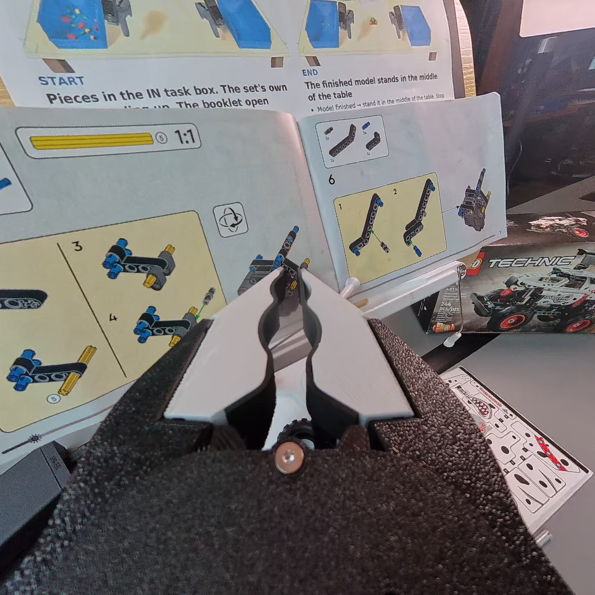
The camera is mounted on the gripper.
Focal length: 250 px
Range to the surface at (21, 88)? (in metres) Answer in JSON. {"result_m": 0.101}
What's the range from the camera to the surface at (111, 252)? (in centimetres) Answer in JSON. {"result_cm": 11.4}
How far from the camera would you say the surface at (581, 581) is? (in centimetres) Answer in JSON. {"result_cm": 17.9}
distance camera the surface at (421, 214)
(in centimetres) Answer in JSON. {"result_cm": 19.9}
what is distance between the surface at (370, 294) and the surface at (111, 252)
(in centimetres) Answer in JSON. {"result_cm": 15.8}
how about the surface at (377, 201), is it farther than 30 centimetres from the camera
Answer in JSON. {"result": false}
